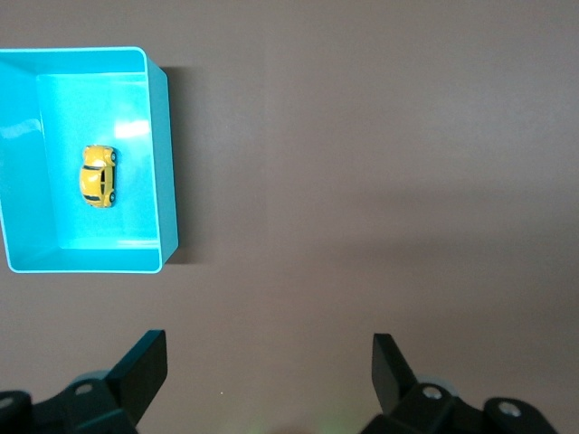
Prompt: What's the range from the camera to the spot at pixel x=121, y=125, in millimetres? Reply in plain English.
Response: About 586 mm from the camera.

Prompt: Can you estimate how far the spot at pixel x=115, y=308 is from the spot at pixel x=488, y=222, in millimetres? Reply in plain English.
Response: Around 686 mm, point to point.

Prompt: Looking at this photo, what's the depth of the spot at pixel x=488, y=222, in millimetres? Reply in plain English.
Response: Roughly 600 mm from the viewpoint.

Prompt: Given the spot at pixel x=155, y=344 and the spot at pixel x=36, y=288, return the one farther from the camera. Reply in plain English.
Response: The spot at pixel x=36, y=288.

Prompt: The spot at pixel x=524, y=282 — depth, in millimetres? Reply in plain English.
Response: About 619 mm from the camera.

